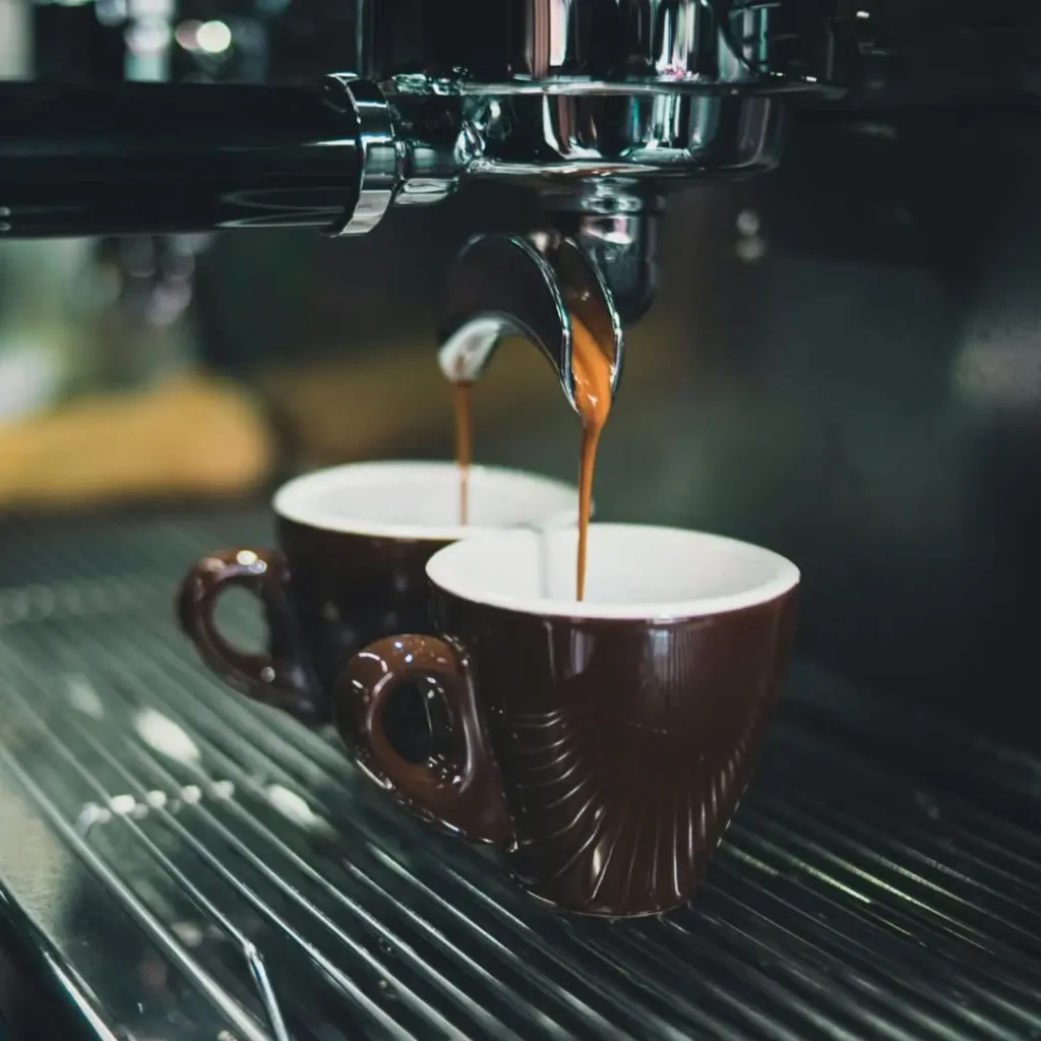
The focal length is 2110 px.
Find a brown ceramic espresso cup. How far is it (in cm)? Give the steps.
Location: (588, 702)
Edges: (365, 772), (790, 637)
Apparent span = sqrt((790 - 365)^2 + (772 - 637)^2) = 446 px
Physical span: about 7.7 cm
Depth = focal length * physical span / apparent span = 2110 * 7.7 / 446 = 36.4 cm
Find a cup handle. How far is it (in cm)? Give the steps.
Location: (449, 769)
Edges: (366, 648), (493, 841)
Apparent span = sqrt((493 - 366)^2 + (841 - 648)^2) = 231 px
Physical span: about 4.1 cm
Depth = focal length * physical span / apparent span = 2110 * 4.1 / 231 = 37.5 cm
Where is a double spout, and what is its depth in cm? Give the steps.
Location: (549, 294)
Edges: (438, 333), (655, 256)
Apparent span = sqrt((655 - 438)^2 + (333 - 256)^2) = 230 px
Physical span: about 4.2 cm
Depth = focal length * physical span / apparent span = 2110 * 4.2 / 230 = 38.5 cm
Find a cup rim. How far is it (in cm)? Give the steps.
Location: (617, 611)
Edges: (427, 576), (795, 583)
Apparent span = sqrt((795 - 427)^2 + (583 - 576)^2) = 368 px
Physical span: about 6.3 cm
Depth = focal length * physical span / apparent span = 2110 * 6.3 / 368 = 36.1 cm
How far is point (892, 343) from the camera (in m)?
0.43
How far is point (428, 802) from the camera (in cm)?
36.8
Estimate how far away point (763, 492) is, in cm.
46.6
